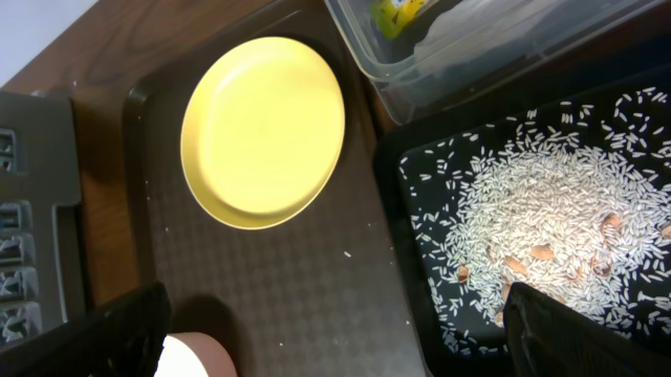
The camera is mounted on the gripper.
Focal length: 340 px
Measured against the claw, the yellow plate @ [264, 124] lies left.
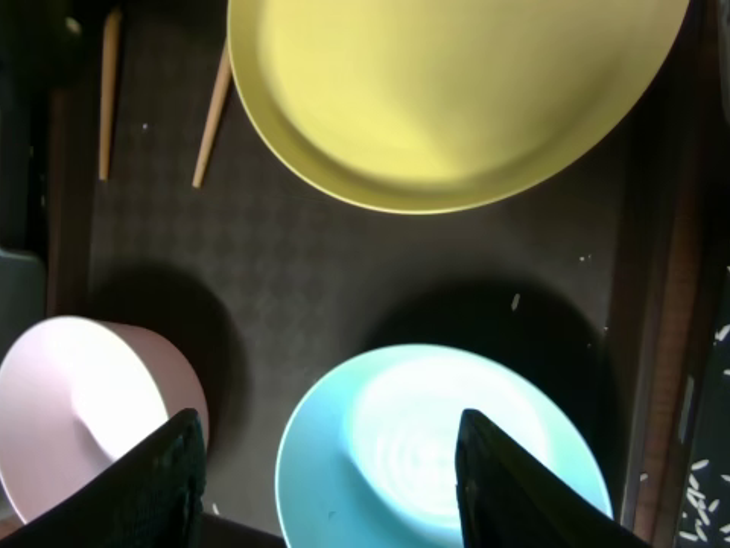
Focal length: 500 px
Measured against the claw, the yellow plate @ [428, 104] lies right.
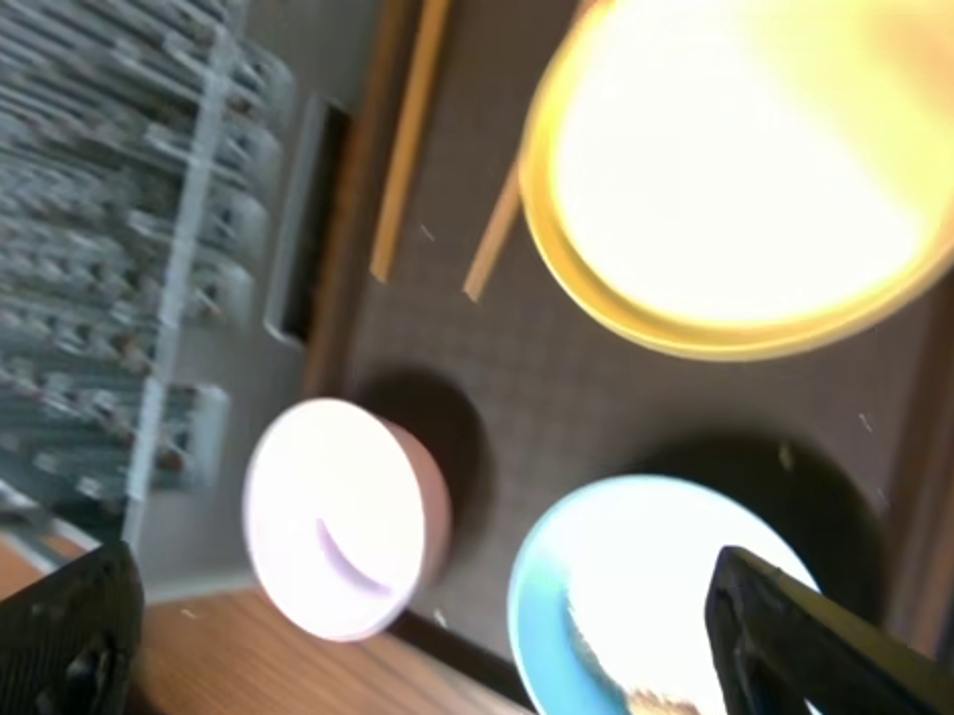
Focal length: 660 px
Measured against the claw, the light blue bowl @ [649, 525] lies right.
